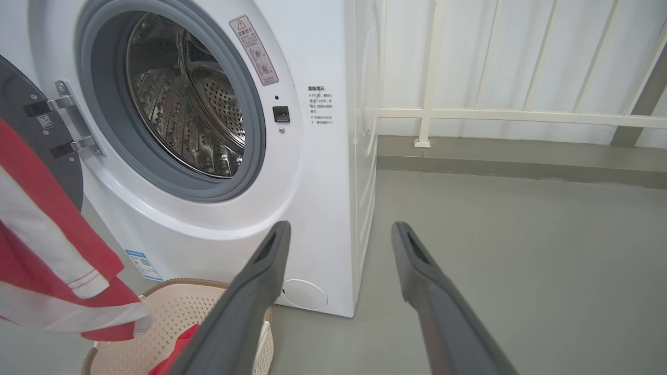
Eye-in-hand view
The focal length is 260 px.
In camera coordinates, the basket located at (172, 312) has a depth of 0.582 metres.
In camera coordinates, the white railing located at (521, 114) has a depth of 1.105 metres.
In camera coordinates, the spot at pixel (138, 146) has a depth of 0.508 metres.
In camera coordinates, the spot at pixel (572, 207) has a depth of 0.913 metres.
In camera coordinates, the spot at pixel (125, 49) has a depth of 0.443 metres.
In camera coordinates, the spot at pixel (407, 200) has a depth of 1.026 metres.
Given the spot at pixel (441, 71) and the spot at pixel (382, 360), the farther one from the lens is the spot at pixel (441, 71).
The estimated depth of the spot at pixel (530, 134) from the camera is 1.235 metres.
